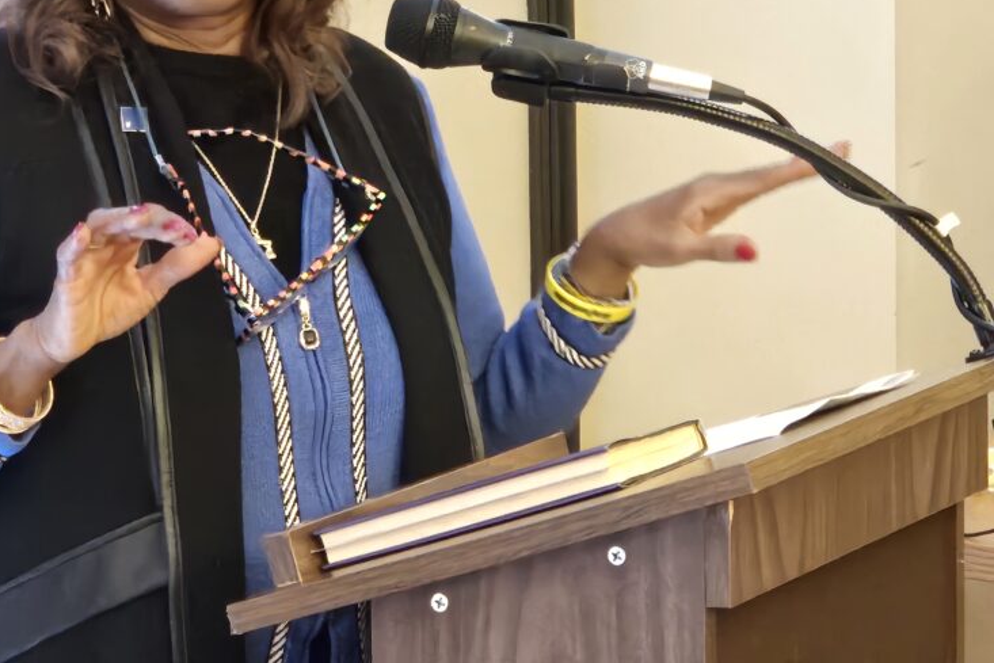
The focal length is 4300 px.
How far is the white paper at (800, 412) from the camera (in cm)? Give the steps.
Opposite edges: (707, 443), (913, 380)
Actual span ≈ 12.0 cm
Apparent span = √((913 − 707)² + (443 − 380)²) = 215 px
Distance from the camera = focal length × actual span / apparent span = 4300 × 12.0 / 215 = 240.0 cm
